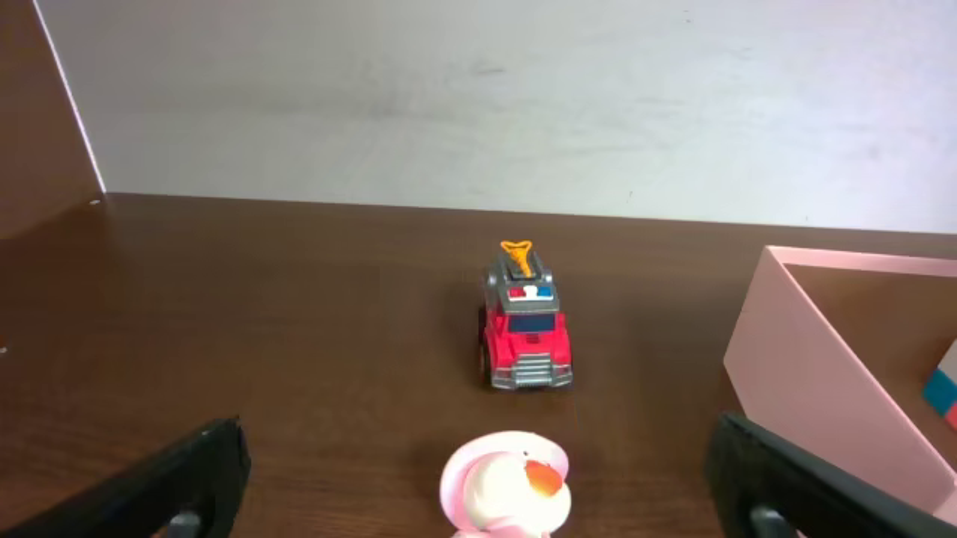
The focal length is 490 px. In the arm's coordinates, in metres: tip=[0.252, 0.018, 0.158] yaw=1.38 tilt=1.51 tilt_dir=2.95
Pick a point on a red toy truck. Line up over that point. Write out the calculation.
Red toy truck: pixel (527, 351)
Going straight down, the gripper lands: below the picture
Offset right in the picture ≈ 0.035 m
Offset up in the picture ≈ 0.196 m
Picture right, in the arm's axes = (cos(yaw), sin(yaw)) = (cos(1.38), sin(1.38)) = (0.190, 0.982)
Picture up, in the arm's axes = (-sin(yaw), cos(yaw)) = (-0.982, 0.190)
Move = offset right · picture right + offset up · picture up = 0.035 · (0.190, 0.982) + 0.196 · (-0.982, 0.190) = (-0.186, 0.072) m
Goal = tip + move = (0.252, 0.018) + (-0.186, 0.072) = (0.066, 0.090) m
Length of the move = √((-0.186)² + 0.072²) = 0.199 m
Already lined up (within 0.02 m)? 0.199 ≥ 0.02, so no
